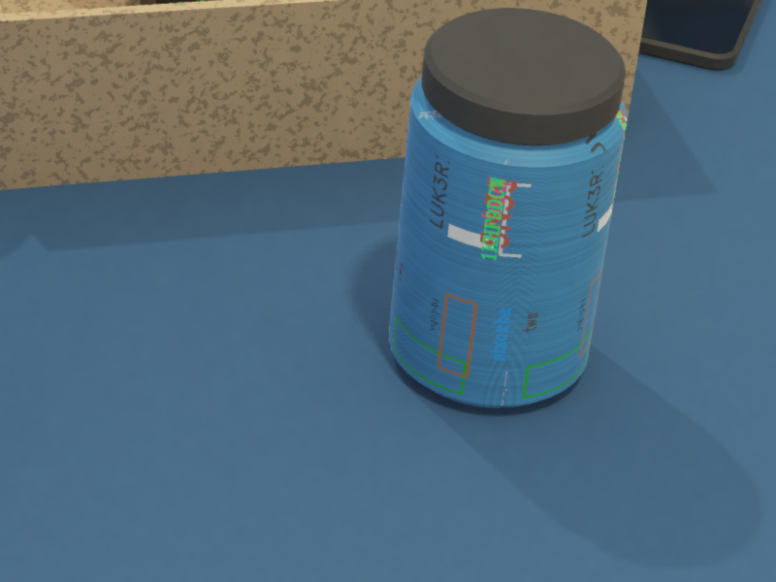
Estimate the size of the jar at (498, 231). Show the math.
Real size ≈ 13.7 cm
Endpoints: (471, 404), (534, 10)
Size in pixels = √((534 - 471)² + (404 - 10)²) = 399 px
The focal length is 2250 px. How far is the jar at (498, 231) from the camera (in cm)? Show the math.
Distance = focal length × real size / size in pixels = 2250 × 13.7 / 399 = 77.3 cm
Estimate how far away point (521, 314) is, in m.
0.759
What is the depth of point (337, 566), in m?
0.721
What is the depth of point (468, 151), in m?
0.726
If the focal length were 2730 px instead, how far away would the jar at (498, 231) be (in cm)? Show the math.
Distance = focal length × real size / size in pixels = 2730 × 13.7 / 399 = 93.7 cm
